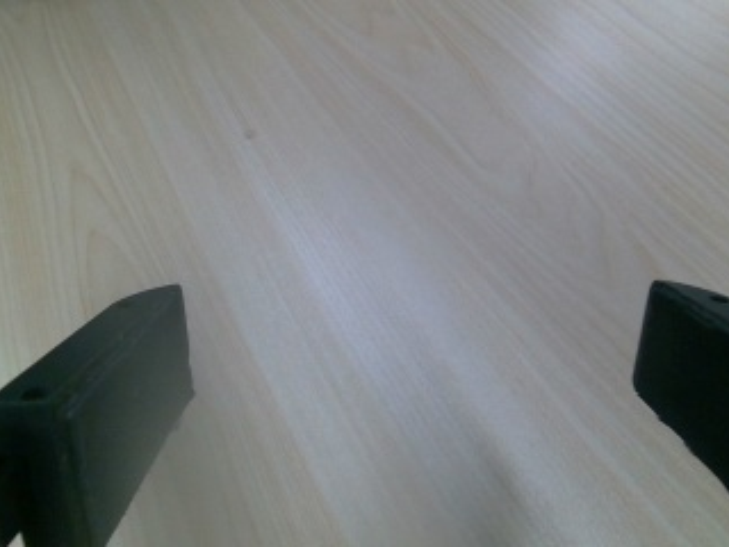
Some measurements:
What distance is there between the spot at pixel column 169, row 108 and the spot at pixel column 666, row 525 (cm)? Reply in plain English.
About 26.6 cm.

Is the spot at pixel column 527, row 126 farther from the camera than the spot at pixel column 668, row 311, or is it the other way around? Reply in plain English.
The spot at pixel column 527, row 126, it's more distant.

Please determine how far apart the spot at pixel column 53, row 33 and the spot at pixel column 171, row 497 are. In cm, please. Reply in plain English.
The distance is about 27.8 cm.

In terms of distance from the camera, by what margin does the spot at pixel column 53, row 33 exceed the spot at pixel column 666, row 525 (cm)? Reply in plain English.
By about 14.5 cm.

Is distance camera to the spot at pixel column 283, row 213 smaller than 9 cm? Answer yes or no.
No.

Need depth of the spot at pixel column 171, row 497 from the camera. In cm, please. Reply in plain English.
15.7 cm from the camera.

